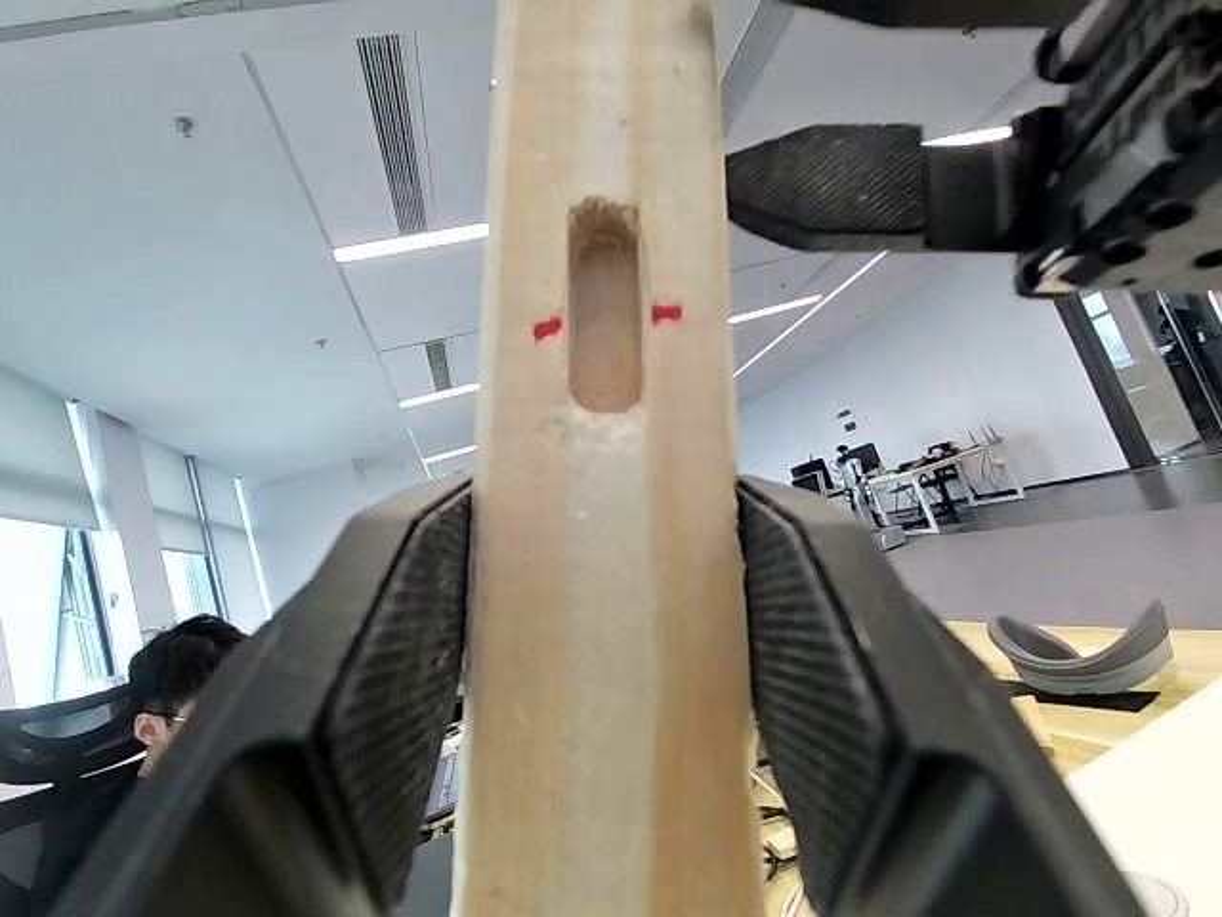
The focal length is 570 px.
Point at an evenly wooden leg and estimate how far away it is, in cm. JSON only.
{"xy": [604, 803], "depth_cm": 7.4}
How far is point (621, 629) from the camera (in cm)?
7.8
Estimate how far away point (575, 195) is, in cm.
9.1
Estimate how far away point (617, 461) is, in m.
0.083
